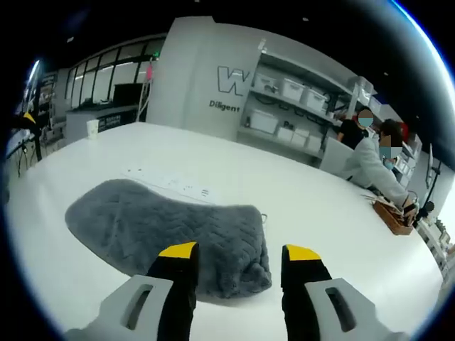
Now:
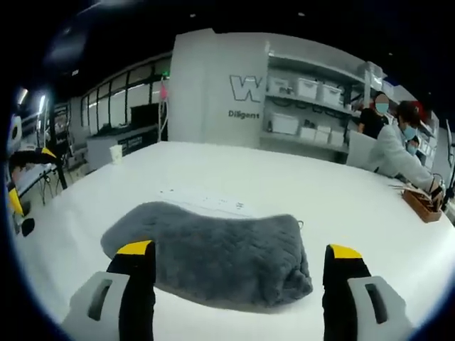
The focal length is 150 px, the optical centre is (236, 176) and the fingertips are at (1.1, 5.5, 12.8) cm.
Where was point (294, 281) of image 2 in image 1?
[252, 274]
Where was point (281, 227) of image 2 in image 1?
[244, 218]
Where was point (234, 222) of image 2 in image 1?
[196, 208]
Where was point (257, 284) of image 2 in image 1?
[213, 273]
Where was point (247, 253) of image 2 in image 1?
[206, 241]
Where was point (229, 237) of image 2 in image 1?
[190, 223]
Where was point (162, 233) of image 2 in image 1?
[123, 211]
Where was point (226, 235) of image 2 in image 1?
[187, 220]
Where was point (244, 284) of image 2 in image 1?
[200, 272]
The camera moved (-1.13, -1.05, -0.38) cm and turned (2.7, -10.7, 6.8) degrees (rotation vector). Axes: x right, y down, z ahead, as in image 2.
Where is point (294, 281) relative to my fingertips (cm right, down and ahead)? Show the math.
In image 1: (252, 274)
Lens distortion: too large to triangulate
Estimated depth ≈ 14.9 cm
Right of the camera ≈ 7.6 cm
Down from the camera ≈ 13.5 cm
From the fingertips = (right, down, depth) − fingertips = (7.6, 13.5, 14.9) − (1.1, 5.5, 12.8) = (6.5, 8.0, 2.1) cm
Between the fingers? no
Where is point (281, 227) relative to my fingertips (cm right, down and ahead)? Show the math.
In image 1: (244, 218)
Lens distortion: small
Without the rotation = (244, 218) rotated by (-2.7, 10.7, -6.8) degrees = (279, 224)
Parallax in y = 224 − 227 = -3 px, too small to triangulate
Estimated depth ≈ 24.1 cm
Right of the camera ≈ 7.9 cm
Down from the camera ≈ 8.8 cm
From the fingertips = (right, down, depth) − fingertips = (7.9, 8.8, 24.1) − (1.1, 5.5, 12.8) = (6.8, 3.3, 11.3) cm
Between the fingers? no
